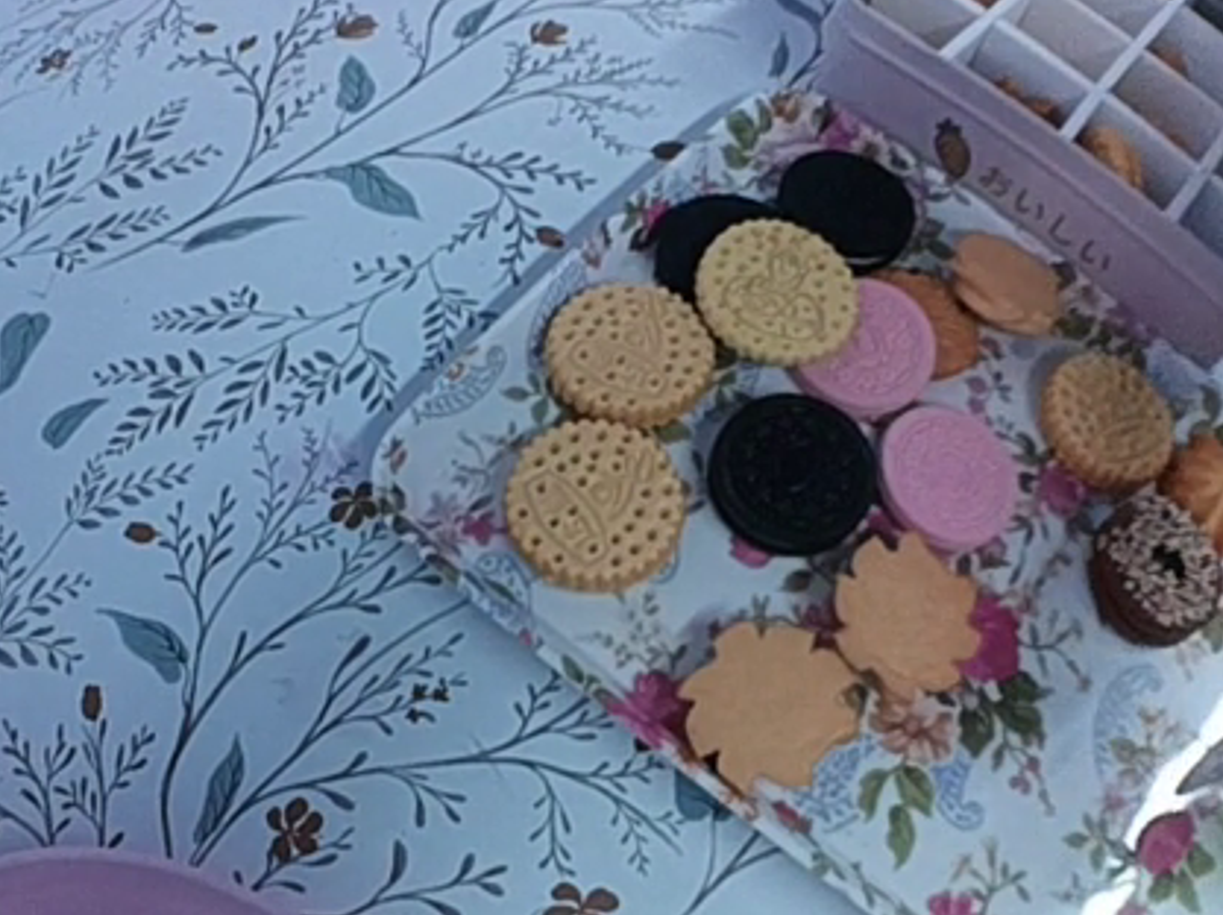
Prompt: Which is the more faraway one, the tan flower-shaped cookie at <772, 708> or the box at <1071, 27>? Reply in plain English.
Response: the box

Prompt: I'm curious how wide the tan flower-shaped cookie at <772, 708> is. Answer in millimeters. Reply in plain English.
Response: 38 mm wide.

Prompt: Work out how far the floral tray at <998, 816> is from the camera's viewpoint. Answer in millimeters. Reply in plain English.
Response: The camera is 255 mm from the floral tray at <998, 816>.

